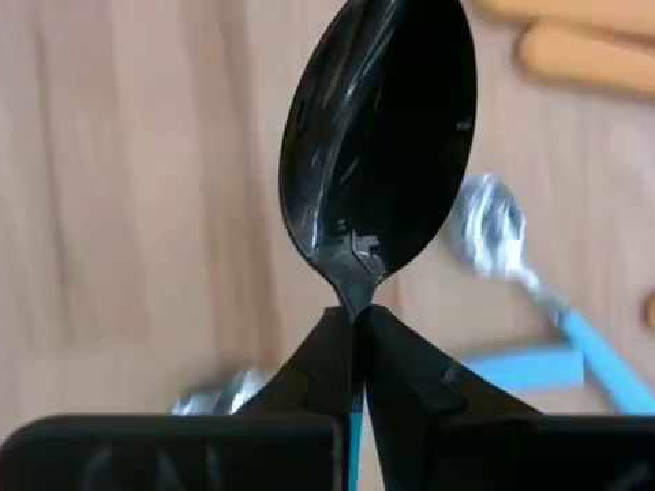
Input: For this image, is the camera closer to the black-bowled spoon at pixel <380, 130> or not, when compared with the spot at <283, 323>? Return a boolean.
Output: True
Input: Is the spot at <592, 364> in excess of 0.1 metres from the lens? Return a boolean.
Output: True
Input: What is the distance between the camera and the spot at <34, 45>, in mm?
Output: 144 millimetres.
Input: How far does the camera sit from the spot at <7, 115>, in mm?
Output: 143 millimetres.
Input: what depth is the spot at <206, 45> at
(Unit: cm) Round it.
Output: 15 centimetres.
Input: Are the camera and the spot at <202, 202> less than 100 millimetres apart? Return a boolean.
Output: False
